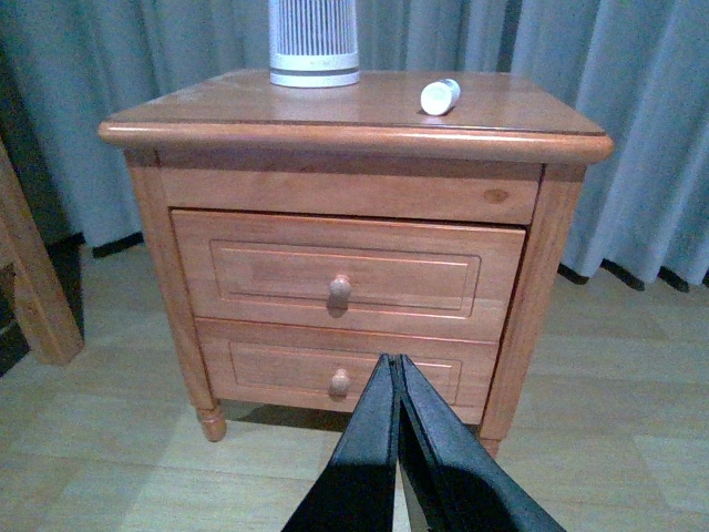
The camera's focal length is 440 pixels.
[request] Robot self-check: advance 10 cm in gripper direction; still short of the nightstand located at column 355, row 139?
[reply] yes
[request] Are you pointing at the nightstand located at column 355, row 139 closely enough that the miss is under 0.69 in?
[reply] no
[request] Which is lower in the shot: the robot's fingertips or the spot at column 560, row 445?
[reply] the spot at column 560, row 445
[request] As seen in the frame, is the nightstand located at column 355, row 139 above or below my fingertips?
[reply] above
